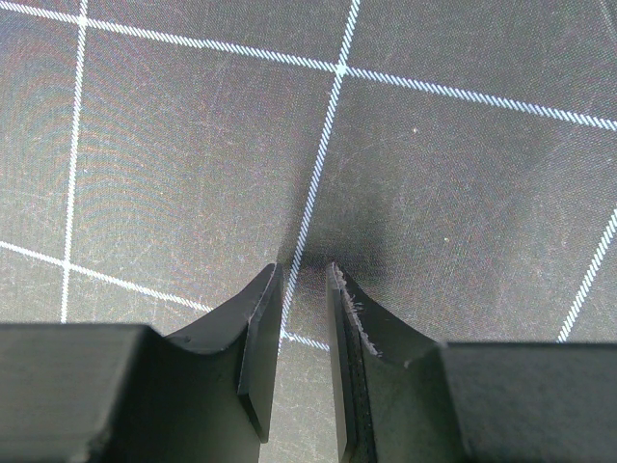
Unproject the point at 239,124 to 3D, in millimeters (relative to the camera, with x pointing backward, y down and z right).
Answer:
(-148, -42, -28)

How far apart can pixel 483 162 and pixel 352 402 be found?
0.097m

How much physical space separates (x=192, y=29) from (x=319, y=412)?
16.7cm

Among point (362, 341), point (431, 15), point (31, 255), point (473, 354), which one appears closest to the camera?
point (473, 354)

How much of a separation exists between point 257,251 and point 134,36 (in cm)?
9.9

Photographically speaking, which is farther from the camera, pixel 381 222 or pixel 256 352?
pixel 381 222

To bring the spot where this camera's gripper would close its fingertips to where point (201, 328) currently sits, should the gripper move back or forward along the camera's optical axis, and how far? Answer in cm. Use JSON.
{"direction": "back", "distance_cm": 6.7}

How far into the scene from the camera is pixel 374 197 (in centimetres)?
14.3

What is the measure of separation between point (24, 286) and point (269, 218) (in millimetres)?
136

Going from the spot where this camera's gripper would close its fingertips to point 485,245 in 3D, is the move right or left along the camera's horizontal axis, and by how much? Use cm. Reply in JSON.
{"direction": "right", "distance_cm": 6.7}

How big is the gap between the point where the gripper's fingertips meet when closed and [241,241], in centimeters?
3.0

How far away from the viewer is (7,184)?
0.177m

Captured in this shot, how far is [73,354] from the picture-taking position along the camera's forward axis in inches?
1.29

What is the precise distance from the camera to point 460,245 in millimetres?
140

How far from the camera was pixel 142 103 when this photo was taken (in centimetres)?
15.5

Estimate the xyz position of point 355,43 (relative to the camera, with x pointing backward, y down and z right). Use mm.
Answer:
(-133, -66, 16)

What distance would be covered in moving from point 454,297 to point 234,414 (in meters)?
0.106

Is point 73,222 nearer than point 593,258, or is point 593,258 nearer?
point 593,258

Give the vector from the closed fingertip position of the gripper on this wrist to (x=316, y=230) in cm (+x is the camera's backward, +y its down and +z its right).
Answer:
(-0.1, -1.8, 0.5)

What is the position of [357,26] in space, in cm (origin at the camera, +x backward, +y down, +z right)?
(-13.2, -7.2, 1.7)

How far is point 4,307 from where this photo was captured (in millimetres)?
193

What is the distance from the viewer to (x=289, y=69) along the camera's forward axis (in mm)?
140

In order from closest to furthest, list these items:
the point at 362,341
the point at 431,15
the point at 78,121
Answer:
the point at 362,341 < the point at 431,15 < the point at 78,121

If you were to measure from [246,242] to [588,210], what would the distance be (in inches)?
4.96

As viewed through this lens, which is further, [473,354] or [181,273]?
[181,273]

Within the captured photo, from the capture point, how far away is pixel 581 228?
130 mm

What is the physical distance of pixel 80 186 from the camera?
0.169 meters
